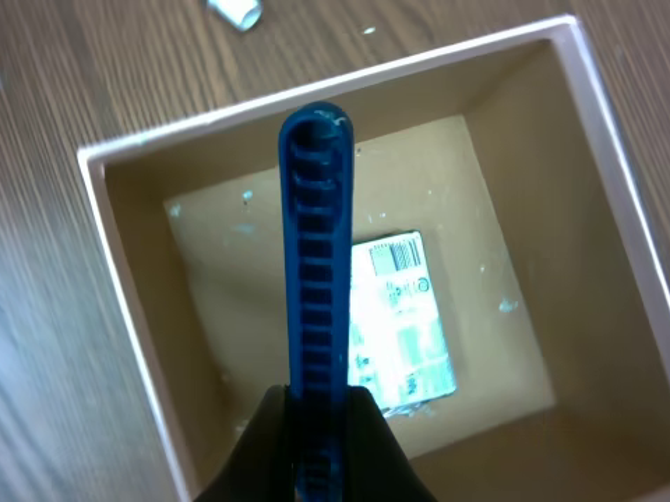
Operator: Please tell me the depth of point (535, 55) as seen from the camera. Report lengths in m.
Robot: 0.186 metres or so.
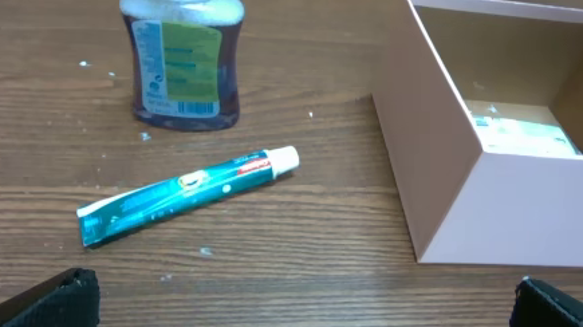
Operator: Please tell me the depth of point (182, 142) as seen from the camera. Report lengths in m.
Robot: 0.334 metres or so.
